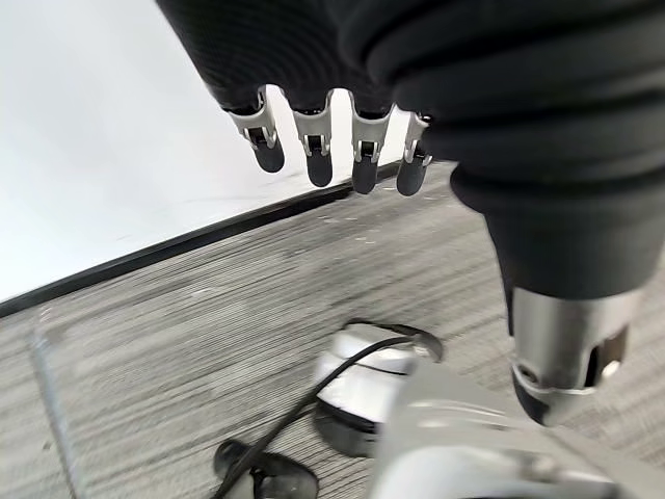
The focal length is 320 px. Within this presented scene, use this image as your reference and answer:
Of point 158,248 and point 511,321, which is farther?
point 158,248

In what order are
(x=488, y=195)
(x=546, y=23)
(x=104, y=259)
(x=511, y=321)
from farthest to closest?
1. (x=104, y=259)
2. (x=511, y=321)
3. (x=488, y=195)
4. (x=546, y=23)

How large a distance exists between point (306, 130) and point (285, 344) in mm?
505

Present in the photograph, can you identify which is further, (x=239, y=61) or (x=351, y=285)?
(x=351, y=285)

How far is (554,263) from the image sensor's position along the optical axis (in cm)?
6.2

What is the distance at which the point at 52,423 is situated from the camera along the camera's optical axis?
567 millimetres

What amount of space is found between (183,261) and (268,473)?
411 mm

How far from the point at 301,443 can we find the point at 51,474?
0.443m

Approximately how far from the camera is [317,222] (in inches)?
24.59

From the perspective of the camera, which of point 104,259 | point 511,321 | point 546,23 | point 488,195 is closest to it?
point 546,23

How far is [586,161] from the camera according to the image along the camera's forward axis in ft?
0.160

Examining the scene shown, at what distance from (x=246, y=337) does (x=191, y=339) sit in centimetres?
10.0

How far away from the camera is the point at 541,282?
66 millimetres

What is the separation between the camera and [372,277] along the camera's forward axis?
24.14 inches

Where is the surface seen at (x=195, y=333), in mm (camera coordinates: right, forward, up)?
(-265, 596, -126)

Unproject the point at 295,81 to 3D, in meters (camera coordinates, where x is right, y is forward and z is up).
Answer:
(-0.010, 0.072, 0.041)

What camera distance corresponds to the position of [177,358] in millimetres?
589

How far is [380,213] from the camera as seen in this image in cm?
62.9

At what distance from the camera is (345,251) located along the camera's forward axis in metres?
0.618

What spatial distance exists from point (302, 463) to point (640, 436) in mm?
626

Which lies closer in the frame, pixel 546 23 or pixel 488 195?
pixel 546 23

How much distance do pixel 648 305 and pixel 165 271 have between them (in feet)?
3.043

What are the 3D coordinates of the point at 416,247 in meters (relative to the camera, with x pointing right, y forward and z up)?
(0.148, 0.621, 0.034)
